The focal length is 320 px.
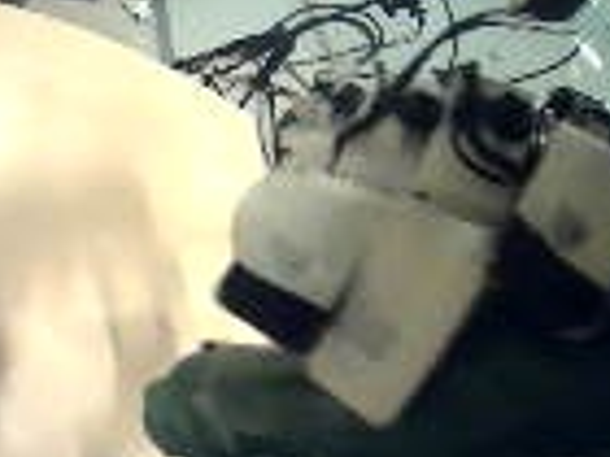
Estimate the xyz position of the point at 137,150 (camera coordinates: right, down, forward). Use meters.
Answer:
(-0.226, -0.125, 0.439)

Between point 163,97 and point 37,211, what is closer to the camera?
point 37,211

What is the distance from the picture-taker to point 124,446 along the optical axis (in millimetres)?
269

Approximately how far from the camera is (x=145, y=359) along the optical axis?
13.56 inches

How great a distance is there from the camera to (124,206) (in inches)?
15.21

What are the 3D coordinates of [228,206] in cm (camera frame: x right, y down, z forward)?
(-14.0, -4.5, 62.6)

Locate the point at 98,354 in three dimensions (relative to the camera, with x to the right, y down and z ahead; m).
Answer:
(-0.219, 0.125, 0.284)

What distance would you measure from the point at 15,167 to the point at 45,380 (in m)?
0.23

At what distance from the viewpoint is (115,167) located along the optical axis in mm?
392

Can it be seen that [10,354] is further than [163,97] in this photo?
No

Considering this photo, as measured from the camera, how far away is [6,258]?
0.741ft

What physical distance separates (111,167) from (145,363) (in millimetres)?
260

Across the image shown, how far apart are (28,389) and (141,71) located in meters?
0.51

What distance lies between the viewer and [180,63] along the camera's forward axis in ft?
2.89

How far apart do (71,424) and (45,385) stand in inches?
2.04

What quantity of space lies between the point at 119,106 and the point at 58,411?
415 millimetres

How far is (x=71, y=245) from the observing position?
29.9cm

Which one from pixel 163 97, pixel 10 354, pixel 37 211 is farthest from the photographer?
pixel 163 97

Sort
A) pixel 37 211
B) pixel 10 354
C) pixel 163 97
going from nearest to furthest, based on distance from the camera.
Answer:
pixel 10 354
pixel 37 211
pixel 163 97

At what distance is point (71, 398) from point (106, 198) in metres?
0.24

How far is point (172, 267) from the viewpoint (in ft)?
1.43

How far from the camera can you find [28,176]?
273mm
